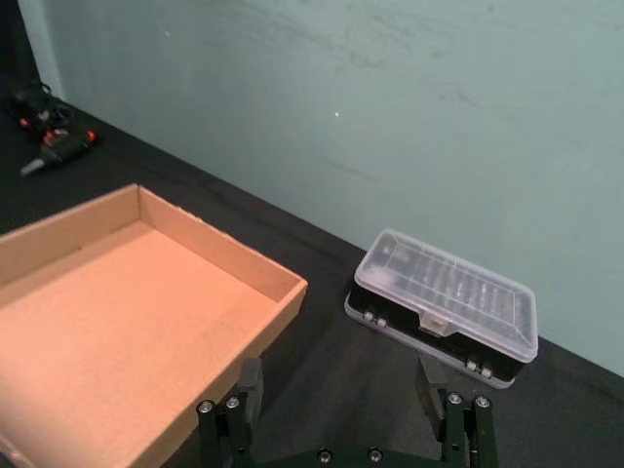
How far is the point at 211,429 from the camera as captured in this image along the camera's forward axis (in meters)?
0.125

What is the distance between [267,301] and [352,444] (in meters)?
0.136

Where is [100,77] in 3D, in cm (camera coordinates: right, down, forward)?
(-51.1, -38.3, 92.5)

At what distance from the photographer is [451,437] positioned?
12.1 cm

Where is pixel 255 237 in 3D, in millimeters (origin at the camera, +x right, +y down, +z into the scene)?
(-59, 3, 414)

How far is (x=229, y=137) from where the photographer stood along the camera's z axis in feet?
2.646

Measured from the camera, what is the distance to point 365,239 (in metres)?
0.754

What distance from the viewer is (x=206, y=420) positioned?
0.127 metres

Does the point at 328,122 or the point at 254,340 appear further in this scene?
the point at 328,122

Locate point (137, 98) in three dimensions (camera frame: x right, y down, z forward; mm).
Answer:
(-405, -318, 893)

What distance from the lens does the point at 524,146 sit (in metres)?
0.545

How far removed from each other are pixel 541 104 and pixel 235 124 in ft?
1.768

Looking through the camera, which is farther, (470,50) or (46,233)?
(470,50)

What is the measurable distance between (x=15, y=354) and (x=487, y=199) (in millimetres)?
606

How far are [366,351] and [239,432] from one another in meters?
0.214

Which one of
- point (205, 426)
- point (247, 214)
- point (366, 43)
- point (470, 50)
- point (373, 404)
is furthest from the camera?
point (366, 43)

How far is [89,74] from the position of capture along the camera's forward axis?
3.088 feet

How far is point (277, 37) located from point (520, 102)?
402mm

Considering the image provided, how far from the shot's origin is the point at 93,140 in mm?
491

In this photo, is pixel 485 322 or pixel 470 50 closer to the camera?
pixel 485 322

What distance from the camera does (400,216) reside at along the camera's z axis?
0.694 m

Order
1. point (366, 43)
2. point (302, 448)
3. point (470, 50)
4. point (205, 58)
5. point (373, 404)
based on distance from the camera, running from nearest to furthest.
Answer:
point (302, 448) < point (373, 404) < point (470, 50) < point (366, 43) < point (205, 58)

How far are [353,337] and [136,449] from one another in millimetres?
191
